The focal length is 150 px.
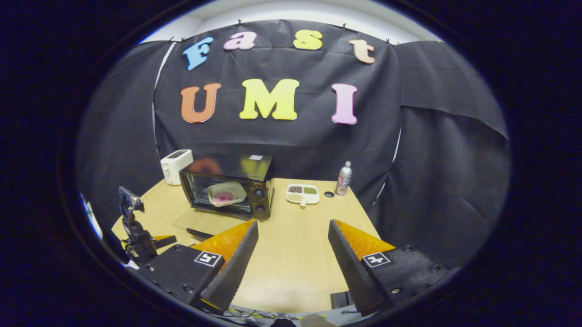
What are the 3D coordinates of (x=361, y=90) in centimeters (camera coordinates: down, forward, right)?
(-55.2, 72.3, 44.4)

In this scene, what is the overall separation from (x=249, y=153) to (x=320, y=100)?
56.7cm

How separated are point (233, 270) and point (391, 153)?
1115 millimetres

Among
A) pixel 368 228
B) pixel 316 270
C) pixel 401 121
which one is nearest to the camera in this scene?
pixel 316 270

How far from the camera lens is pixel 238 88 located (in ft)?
2.343

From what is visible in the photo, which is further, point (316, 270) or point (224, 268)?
point (316, 270)

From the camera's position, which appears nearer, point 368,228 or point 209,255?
point 209,255

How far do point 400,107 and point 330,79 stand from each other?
1.845 ft

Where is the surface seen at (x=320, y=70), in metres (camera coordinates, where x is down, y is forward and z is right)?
(-0.671, 0.689, 0.177)

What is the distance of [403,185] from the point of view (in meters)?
0.737

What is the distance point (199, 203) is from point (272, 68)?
0.904 m

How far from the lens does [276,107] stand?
0.776 metres

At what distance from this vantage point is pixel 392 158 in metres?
0.879

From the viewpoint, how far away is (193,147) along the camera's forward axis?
0.816m

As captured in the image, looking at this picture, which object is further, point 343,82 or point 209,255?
point 343,82

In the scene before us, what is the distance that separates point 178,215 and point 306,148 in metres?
0.790

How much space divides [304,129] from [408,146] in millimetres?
706

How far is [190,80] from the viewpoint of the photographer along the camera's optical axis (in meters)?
0.604

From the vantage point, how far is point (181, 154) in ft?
2.270

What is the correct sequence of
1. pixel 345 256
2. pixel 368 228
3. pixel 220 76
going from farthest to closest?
pixel 220 76
pixel 368 228
pixel 345 256

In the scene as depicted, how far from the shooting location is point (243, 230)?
12.1 cm

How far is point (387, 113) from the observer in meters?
0.765

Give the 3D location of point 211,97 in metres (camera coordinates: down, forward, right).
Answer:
(-0.499, 0.710, -0.509)
